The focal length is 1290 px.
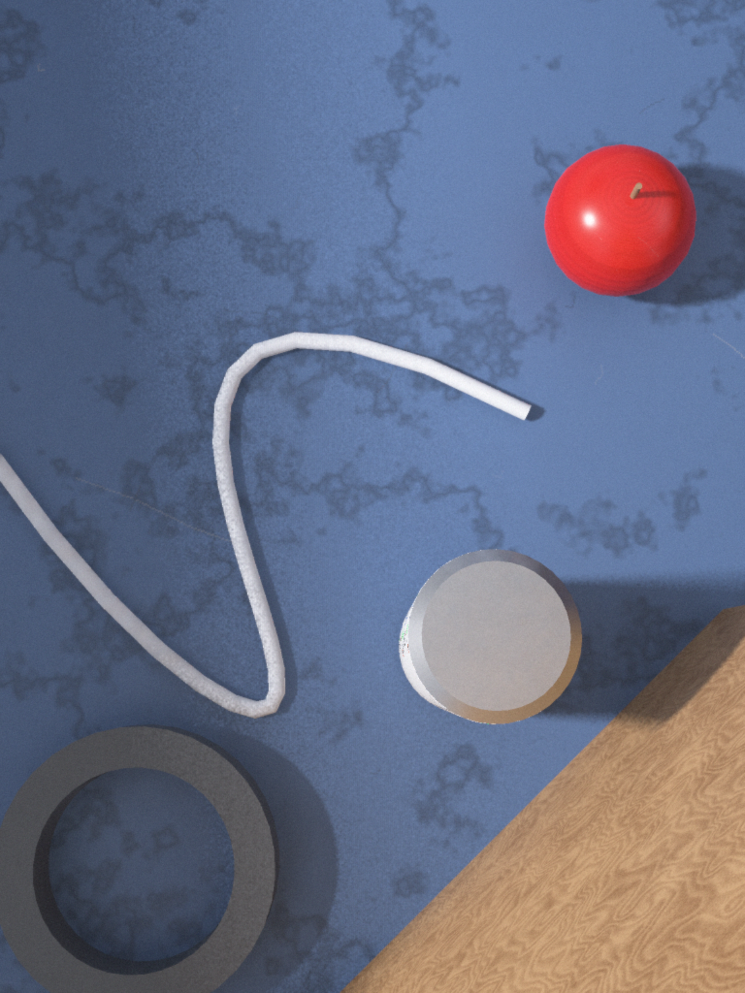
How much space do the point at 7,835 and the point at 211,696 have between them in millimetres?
92

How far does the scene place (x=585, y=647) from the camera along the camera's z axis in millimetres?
520

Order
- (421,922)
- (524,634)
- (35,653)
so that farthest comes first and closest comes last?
(35,653) → (421,922) → (524,634)

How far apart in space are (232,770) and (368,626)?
7.9cm

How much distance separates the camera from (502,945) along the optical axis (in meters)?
0.360

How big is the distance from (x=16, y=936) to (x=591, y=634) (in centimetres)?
25.0

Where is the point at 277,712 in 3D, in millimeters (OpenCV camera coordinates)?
(-38, 87, 516)

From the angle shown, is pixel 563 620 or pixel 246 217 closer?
pixel 563 620

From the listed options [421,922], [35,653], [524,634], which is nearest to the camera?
[524,634]

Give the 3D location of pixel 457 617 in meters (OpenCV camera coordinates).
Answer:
(0.026, 0.036, 0.388)

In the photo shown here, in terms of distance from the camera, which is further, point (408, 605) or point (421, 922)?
point (408, 605)

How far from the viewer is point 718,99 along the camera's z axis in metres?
0.553

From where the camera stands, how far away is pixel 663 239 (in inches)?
19.40

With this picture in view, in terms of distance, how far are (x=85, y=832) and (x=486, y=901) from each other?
17.4cm

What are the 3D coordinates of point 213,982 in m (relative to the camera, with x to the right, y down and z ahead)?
(-0.059, 0.181, 0.479)

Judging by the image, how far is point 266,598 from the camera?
519 mm

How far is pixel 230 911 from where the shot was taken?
1.582ft

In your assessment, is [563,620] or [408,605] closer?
[563,620]

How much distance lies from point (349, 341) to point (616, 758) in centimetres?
20.0

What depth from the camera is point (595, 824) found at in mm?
391

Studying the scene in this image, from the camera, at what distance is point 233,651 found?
0.520m

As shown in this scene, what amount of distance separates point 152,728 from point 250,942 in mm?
87

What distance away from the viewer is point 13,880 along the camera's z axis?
48.4 cm
